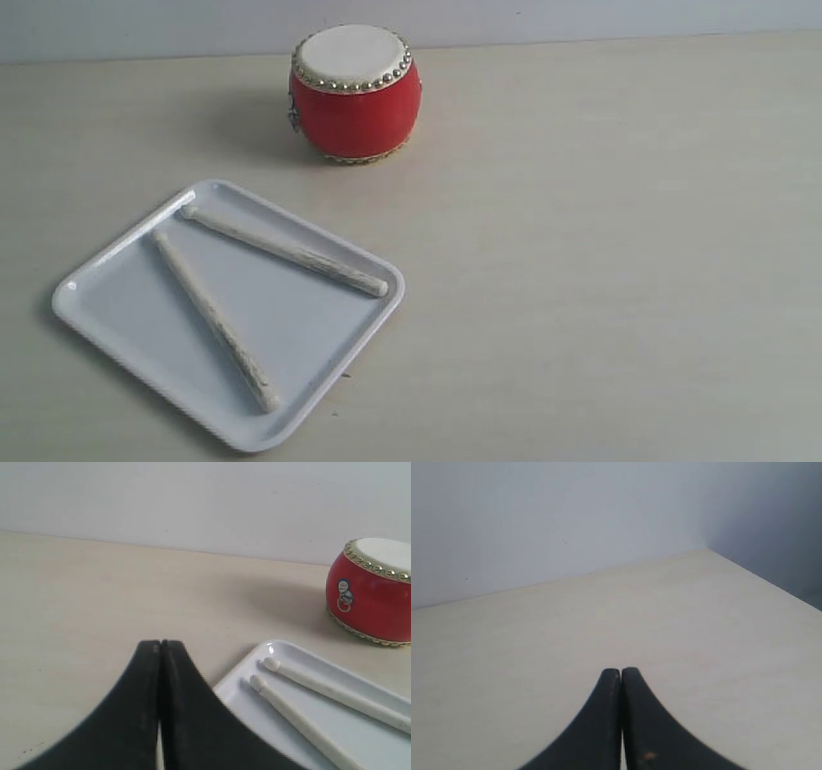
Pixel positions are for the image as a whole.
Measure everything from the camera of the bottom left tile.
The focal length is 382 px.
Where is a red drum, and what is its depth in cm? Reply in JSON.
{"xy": [372, 591], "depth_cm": 46.1}
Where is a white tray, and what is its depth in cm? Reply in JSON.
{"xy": [360, 736], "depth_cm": 35.9}
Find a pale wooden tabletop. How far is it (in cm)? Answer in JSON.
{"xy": [69, 599], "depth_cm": 52.7}
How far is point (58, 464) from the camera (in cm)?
64.6
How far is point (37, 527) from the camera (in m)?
0.704
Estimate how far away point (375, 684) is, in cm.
40.5
